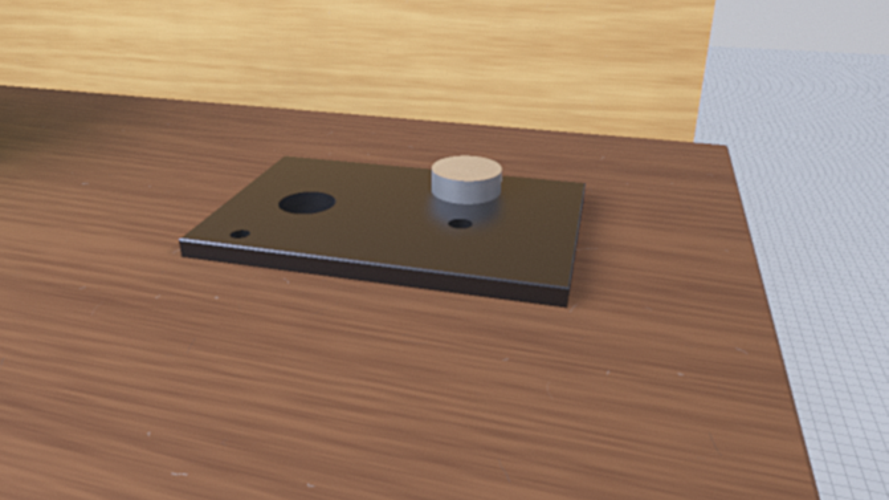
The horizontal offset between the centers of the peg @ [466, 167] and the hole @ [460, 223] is 3.8 centimetres.
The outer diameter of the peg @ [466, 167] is 3.3 centimetres.
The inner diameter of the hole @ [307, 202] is 2.7 centimetres.
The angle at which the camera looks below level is 27°.
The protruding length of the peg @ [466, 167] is 1.1 centimetres.
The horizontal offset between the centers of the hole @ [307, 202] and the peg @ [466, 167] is 7.6 centimetres.
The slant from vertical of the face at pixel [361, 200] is 90°.
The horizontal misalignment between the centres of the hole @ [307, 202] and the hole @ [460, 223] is 7.3 centimetres.
